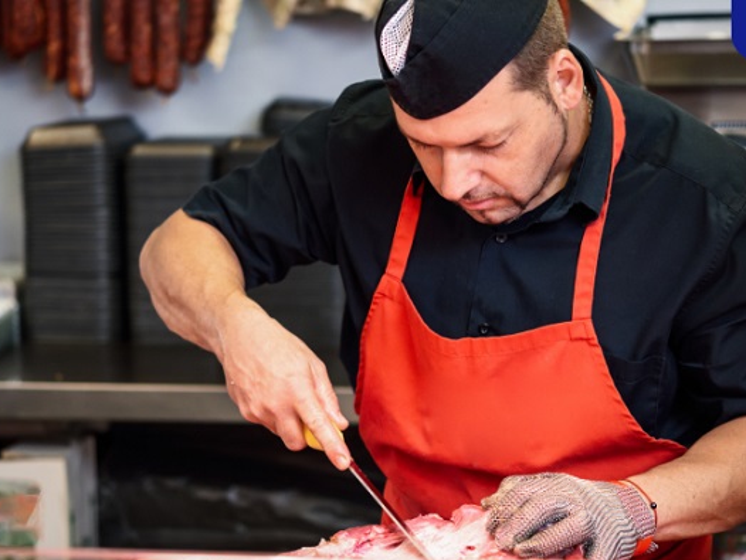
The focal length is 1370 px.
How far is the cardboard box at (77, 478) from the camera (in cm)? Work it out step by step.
Edges: (76, 436), (75, 547)
True size ≈ 27.4 cm
Size in the image = √((76 − 75)² + (547 − 436)²) = 111 px
Distance = focal length × true size ÷ size in the image = 1370 × 27.4 ÷ 111 = 338.2 cm
